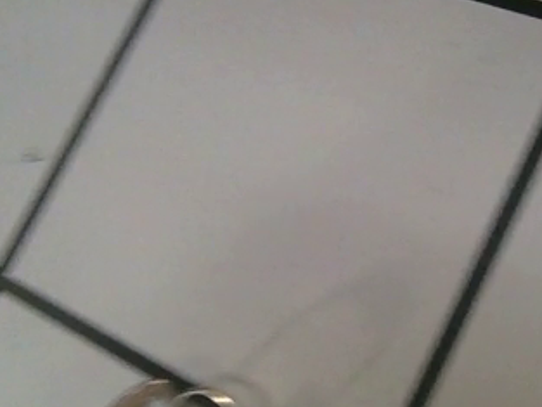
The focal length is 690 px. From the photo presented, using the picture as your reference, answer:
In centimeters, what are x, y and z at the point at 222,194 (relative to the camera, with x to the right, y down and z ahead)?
(-1.0, -0.2, 15.0)

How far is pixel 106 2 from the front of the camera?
17.9 cm

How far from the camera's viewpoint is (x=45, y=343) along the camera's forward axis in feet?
0.503

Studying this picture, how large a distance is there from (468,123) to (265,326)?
5.7cm

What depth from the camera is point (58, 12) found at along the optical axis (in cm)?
18.3

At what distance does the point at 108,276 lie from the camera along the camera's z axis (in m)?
0.153

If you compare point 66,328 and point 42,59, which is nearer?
point 66,328

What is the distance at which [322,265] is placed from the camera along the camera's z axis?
136 mm

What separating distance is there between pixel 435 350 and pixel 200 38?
9.0 cm

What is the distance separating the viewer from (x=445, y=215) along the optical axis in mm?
131

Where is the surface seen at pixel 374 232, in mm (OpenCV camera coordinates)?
(21, 6, 135)

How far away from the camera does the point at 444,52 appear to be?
0.466 feet

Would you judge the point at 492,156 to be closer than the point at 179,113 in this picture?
Yes

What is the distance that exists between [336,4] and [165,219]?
0.061 m

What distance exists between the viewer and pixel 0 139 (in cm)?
17.7

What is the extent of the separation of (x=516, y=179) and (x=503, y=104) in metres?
0.016

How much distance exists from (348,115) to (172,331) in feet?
0.192

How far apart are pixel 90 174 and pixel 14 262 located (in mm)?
27

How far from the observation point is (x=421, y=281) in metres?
0.128

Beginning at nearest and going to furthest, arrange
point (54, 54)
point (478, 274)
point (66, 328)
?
point (478, 274) → point (66, 328) → point (54, 54)

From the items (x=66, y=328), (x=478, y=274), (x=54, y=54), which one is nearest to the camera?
(x=478, y=274)

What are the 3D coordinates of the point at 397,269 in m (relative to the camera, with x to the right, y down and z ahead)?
(0.025, 0.013, 0.131)

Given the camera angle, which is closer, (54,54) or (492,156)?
(492,156)
